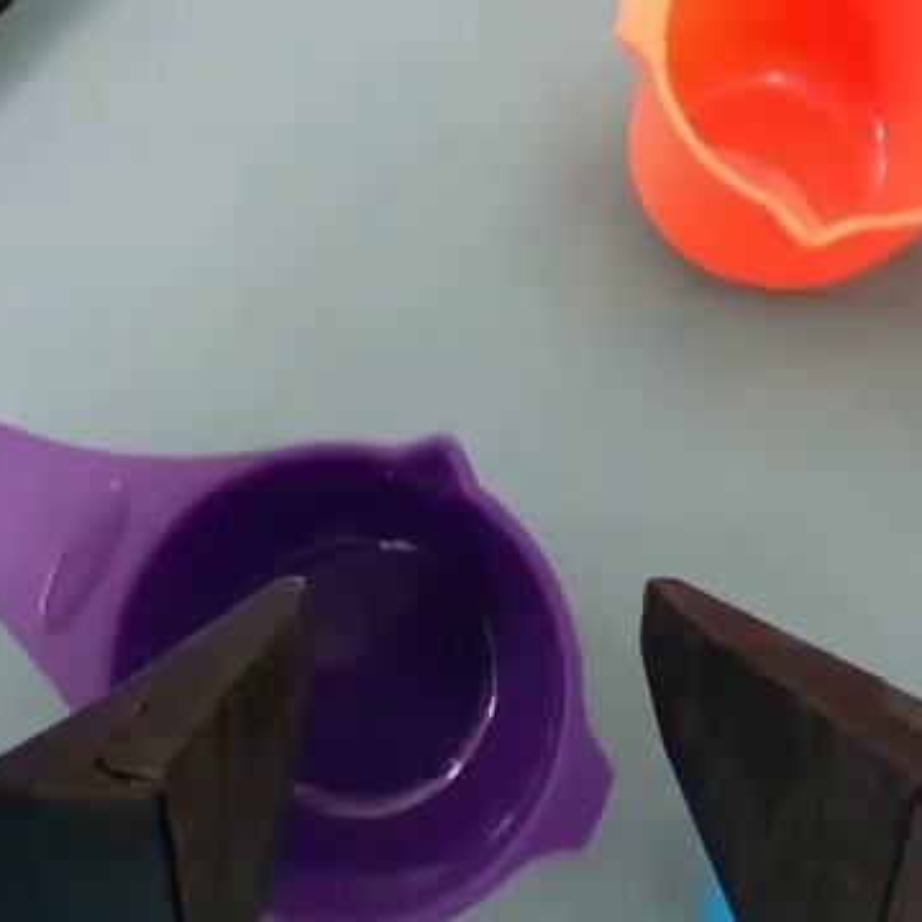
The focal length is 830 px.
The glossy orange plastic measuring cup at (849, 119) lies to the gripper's right.
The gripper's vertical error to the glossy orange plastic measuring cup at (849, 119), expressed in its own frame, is 68 mm up.
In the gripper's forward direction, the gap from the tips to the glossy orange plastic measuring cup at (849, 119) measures 130 mm.
